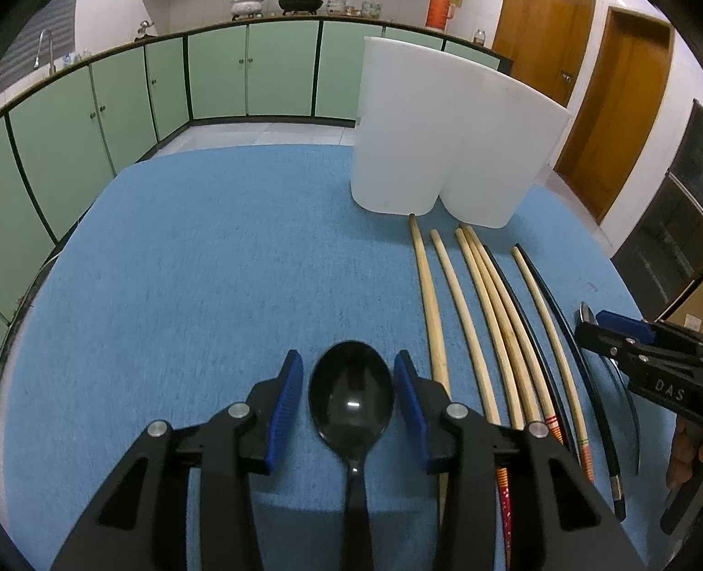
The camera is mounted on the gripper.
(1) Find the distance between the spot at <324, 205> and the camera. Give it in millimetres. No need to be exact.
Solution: 197 millimeters
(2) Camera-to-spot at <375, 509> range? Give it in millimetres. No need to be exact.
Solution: 83 millimeters
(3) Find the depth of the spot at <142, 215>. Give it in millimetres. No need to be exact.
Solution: 173 millimeters
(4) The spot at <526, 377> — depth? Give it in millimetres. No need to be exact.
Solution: 123 millimeters
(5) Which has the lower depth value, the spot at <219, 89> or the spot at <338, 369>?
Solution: The spot at <338, 369>
